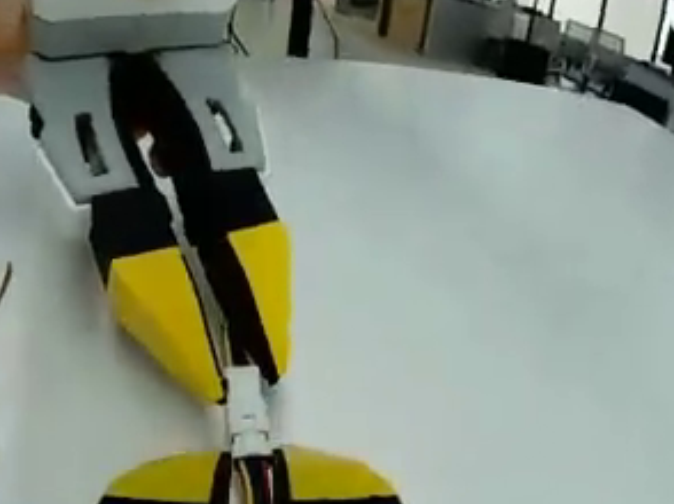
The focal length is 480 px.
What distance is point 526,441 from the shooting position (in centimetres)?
16.4

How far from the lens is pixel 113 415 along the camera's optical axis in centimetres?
14.0

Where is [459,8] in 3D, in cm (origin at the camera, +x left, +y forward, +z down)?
(-136.0, 444.0, -245.3)

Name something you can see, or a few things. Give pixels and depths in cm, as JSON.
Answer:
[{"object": "table", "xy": [590, 324], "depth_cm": 23.1}, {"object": "white connector", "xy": [246, 408], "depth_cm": 13.1}]

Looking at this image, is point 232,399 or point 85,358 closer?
point 232,399

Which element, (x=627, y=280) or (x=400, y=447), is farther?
(x=627, y=280)

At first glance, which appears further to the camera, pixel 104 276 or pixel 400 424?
pixel 400 424

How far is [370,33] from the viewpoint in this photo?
4958mm

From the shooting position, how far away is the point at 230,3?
161mm

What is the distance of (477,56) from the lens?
4.751m

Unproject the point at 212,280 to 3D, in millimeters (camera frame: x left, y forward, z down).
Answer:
(40, 154, 9)

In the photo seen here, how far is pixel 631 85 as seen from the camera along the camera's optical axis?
369.5cm

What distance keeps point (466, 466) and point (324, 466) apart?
0.243 feet

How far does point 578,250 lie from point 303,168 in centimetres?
19.3

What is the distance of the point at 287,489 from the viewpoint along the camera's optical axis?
0.292ft

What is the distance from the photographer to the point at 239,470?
0.123m

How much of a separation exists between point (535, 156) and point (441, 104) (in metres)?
0.136

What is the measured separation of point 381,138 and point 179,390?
0.288 meters
